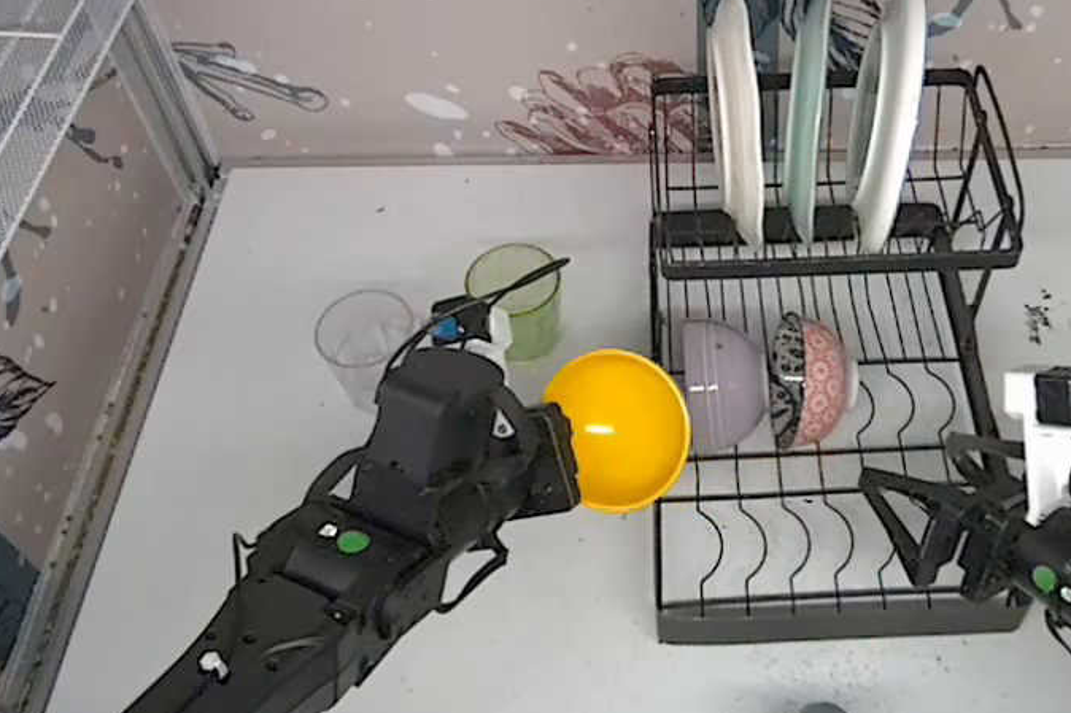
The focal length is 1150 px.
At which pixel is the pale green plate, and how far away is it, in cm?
(809, 78), 77.7 cm
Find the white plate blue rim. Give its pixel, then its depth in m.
(889, 126), 0.770 m
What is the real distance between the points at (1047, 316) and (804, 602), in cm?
38.3
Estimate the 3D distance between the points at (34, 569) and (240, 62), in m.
0.516
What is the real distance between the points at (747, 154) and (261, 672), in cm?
42.7
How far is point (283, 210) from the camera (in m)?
1.208
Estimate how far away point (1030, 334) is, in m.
1.088
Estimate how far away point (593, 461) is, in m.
0.837
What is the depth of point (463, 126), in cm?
124.6
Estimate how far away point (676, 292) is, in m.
1.093
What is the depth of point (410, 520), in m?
0.617
